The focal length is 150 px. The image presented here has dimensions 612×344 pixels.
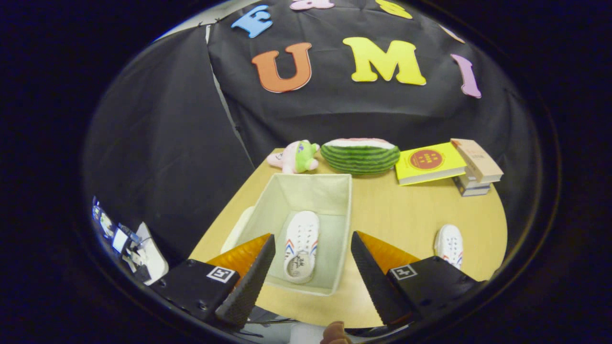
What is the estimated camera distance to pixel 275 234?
375 mm

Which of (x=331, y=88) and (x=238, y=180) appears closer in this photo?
(x=331, y=88)

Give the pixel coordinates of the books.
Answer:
(447, 165)

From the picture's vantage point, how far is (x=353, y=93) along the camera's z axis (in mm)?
606

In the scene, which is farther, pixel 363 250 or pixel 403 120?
pixel 403 120

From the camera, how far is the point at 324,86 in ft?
2.04

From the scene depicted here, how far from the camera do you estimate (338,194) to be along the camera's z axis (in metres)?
0.36

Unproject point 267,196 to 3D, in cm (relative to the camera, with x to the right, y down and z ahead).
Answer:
(-10.1, 6.1, 35.1)

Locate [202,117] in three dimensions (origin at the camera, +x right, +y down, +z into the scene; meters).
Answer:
(-0.652, -0.388, 0.696)

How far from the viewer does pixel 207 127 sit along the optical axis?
2.449ft

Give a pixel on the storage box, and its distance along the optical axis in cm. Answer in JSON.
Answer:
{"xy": [330, 191], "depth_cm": 36.2}

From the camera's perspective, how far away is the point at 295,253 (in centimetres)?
32.3

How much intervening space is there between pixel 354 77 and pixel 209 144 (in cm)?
90.5

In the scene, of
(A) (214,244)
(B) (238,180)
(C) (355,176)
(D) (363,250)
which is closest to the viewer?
(D) (363,250)

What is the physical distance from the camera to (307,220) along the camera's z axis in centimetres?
39.8

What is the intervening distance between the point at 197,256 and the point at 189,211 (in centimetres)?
56.1

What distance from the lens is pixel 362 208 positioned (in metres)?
0.44

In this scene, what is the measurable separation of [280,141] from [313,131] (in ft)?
0.74

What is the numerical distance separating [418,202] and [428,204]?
0.04m
